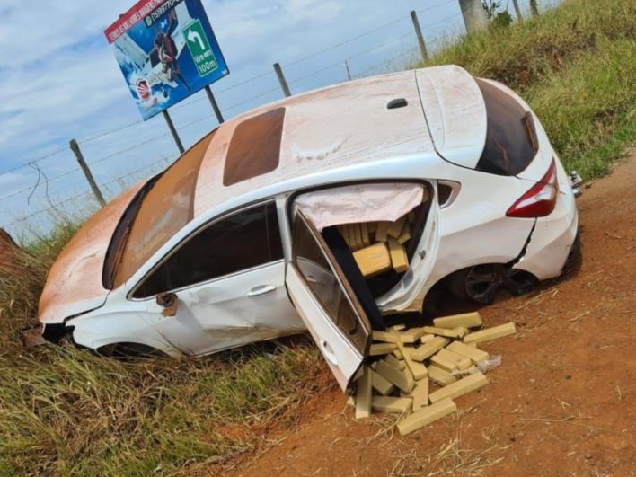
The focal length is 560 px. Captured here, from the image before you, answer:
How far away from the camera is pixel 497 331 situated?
3.67 meters

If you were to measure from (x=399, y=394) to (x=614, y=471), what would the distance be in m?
1.35

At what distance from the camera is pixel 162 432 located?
13.3ft

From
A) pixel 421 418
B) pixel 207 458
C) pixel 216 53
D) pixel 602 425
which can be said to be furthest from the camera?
pixel 216 53

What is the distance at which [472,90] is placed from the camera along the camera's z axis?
394 cm

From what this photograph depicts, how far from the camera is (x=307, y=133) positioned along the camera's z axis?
3841 mm

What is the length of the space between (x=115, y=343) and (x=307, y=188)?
2010mm

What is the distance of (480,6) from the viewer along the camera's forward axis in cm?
983

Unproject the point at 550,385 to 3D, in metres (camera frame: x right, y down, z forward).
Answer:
(1.29, 0.82, 3.10)

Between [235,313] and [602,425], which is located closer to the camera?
[602,425]

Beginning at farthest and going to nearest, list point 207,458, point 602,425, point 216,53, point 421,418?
point 216,53
point 207,458
point 421,418
point 602,425

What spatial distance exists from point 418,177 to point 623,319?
150 centimetres

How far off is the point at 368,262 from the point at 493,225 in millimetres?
814

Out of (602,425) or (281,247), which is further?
(281,247)

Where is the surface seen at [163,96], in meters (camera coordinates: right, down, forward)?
(-2.47, -2.26, 8.98)

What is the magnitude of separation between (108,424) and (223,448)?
105cm

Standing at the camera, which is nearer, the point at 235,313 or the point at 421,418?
the point at 421,418

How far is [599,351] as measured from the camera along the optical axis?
319 cm

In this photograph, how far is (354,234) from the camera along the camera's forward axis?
3.77m

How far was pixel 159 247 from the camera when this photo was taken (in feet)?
12.8

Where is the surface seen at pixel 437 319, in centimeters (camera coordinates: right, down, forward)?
(82, 56, 387)

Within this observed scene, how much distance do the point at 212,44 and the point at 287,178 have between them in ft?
17.5

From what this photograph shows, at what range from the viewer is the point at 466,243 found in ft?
11.5
